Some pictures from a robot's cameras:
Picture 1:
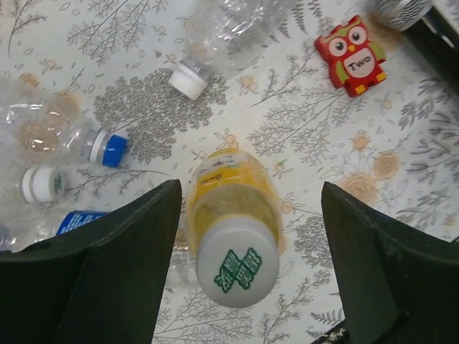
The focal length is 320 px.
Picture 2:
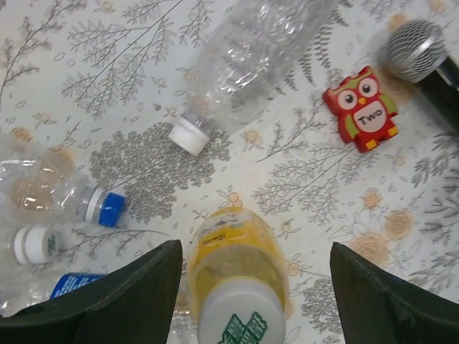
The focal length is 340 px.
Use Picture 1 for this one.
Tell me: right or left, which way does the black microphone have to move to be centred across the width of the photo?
left

